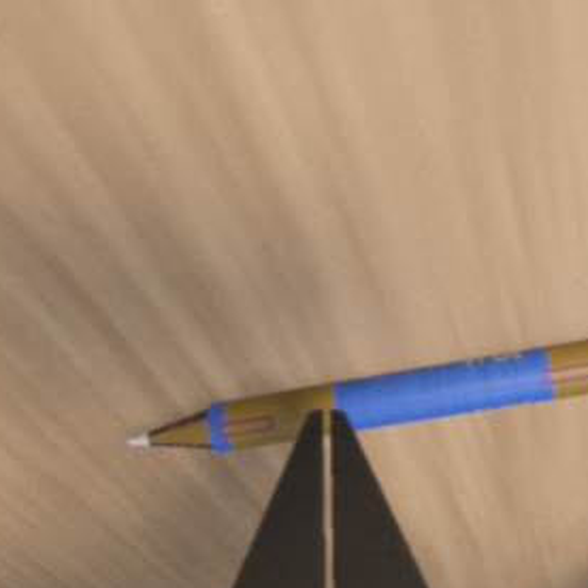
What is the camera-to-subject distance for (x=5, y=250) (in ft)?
0.42

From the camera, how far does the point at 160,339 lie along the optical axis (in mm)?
145

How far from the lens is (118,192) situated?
120 millimetres

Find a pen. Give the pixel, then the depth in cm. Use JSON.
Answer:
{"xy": [467, 386], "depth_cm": 14.1}

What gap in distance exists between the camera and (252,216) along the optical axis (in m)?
0.12

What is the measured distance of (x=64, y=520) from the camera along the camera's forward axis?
194mm

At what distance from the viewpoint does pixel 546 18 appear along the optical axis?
98 millimetres

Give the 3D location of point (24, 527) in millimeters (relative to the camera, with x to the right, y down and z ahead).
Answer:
(-66, 57, 197)

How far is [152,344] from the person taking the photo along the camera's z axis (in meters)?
0.15

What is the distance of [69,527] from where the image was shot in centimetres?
19.7
